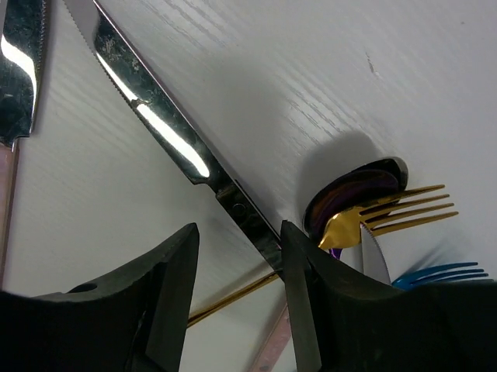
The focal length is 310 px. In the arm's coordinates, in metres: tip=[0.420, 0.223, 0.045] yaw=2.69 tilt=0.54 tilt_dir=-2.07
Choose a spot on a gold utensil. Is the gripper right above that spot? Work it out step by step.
Gold utensil: pixel (342, 230)
Going straight down, the gripper lands at: (239, 217)
Gap right in the picture ≈ 0.054 m
Gap up in the picture ≈ -0.006 m
Picture right, in the arm's axes = (cos(yaw), sin(yaw)) = (cos(2.69), sin(2.69)) = (-0.900, 0.436)
Picture up, in the arm's axes = (-sin(yaw), cos(yaw)) = (-0.436, -0.900)
Move = gap right · picture right + gap up · picture up = 0.054 · (-0.900, 0.436) + (-0.006) · (-0.436, -0.900) = (-0.046, 0.029) m
Goal = tip + move = (0.420, 0.223) + (-0.046, 0.029) = (0.374, 0.252) m
Length of the move = √((-0.046)² + 0.029²) = 0.054 m
Lined up (within 0.02 m)? 0.054 ≥ 0.02, so no
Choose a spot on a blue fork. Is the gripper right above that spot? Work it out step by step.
Blue fork: pixel (444, 273)
Going straight down, the gripper lands at: (239, 217)
Gap right in the picture ≈ 0.119 m
Gap up in the picture ≈ -0.040 m
Picture right, in the arm's axes = (cos(yaw), sin(yaw)) = (cos(2.69), sin(2.69)) = (-0.900, 0.436)
Picture up, in the arm's axes = (-sin(yaw), cos(yaw)) = (-0.436, -0.900)
Move = gap right · picture right + gap up · picture up = 0.119 · (-0.900, 0.436) + (-0.040) · (-0.436, -0.900) = (-0.090, 0.088) m
Goal = tip + move = (0.420, 0.223) + (-0.090, 0.088) = (0.330, 0.311) m
Length of the move = √((-0.090)² + 0.088²) = 0.126 m
Lined up (within 0.02 m)? 0.126 ≥ 0.02, so no
